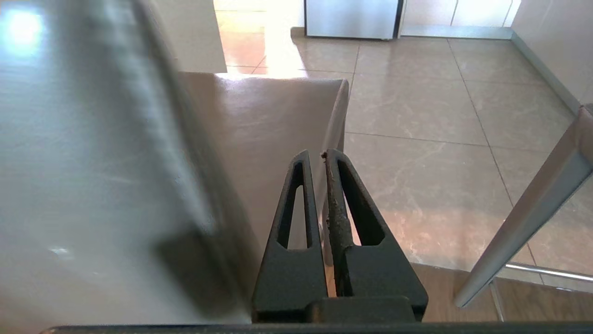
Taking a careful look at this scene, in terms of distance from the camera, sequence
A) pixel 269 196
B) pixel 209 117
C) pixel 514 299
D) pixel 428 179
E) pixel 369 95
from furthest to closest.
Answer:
pixel 369 95, pixel 428 179, pixel 514 299, pixel 209 117, pixel 269 196

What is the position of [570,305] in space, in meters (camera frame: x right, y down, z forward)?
(0.678, 0.338, 0.734)

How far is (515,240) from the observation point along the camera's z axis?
21.02 inches

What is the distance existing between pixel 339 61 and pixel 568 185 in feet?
5.166

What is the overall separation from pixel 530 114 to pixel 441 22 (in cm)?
96.5

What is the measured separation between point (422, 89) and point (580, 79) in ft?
2.021

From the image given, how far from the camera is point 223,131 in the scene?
35.7 cm

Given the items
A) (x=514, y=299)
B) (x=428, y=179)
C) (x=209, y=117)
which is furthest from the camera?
(x=428, y=179)

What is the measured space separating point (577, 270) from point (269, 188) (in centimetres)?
96.7

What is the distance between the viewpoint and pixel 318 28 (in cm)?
208.2

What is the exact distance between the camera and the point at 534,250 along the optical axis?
0.845 meters

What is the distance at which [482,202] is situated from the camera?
0.985 metres

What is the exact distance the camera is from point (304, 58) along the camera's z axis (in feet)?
6.181

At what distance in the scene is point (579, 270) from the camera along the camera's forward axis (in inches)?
31.40

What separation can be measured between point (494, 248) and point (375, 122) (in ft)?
2.781

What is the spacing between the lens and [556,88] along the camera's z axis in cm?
137.2

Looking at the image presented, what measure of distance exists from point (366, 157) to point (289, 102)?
82.1 cm

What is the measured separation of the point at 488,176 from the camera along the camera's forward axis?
1.070m

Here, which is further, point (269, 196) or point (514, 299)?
point (514, 299)

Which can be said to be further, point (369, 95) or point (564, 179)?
point (369, 95)

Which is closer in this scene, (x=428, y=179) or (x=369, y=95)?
(x=428, y=179)

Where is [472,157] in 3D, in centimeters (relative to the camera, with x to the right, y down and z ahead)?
(68.0, -4.6, 115.1)

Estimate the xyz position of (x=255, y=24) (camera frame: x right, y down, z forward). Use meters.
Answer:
(-0.347, -1.180, 2.427)
